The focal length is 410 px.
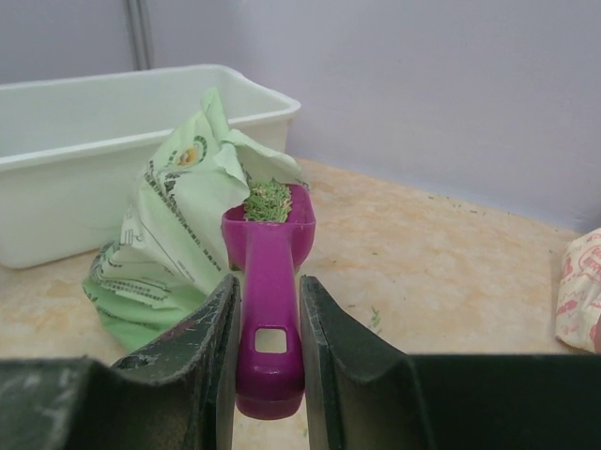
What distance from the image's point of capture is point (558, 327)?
0.410m

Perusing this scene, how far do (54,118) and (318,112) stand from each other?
43.4 centimetres

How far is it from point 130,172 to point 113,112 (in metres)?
0.283

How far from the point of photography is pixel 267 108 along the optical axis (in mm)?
597

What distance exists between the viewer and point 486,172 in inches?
24.87

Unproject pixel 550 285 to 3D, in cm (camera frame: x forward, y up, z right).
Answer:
(47.9, -7.1, 29.1)

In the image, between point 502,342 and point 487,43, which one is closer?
point 502,342

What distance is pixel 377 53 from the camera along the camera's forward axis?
2.068ft

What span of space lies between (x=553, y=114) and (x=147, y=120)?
628 millimetres

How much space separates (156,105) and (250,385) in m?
0.683

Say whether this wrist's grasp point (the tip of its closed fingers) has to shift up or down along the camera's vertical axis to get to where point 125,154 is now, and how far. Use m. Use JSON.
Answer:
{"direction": "up", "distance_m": 0.098}

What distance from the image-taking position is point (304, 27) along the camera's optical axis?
0.669m

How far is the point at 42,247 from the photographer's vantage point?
449mm

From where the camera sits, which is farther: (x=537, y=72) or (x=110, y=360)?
(x=537, y=72)

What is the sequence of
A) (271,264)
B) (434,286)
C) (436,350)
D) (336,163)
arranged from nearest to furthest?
1. (271,264)
2. (436,350)
3. (434,286)
4. (336,163)

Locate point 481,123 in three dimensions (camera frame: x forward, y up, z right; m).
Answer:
(0.603, 0.149, 0.264)

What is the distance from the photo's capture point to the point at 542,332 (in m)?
0.416

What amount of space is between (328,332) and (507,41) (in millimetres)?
583

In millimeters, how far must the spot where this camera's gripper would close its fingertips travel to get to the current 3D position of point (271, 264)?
10

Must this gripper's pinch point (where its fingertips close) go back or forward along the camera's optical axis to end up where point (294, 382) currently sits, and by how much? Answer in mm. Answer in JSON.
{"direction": "back", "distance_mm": 33}

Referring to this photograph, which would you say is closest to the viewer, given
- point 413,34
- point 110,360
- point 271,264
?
point 271,264

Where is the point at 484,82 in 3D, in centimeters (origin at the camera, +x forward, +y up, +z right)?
(57.6, 19.9, 25.7)

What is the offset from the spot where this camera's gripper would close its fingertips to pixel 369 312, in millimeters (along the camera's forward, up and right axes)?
(280, -71, 81)

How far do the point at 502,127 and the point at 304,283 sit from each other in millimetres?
562

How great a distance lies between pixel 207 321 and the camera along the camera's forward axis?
9.9 centimetres

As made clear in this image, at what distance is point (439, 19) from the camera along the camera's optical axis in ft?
1.858

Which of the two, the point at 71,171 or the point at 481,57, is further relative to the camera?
the point at 481,57
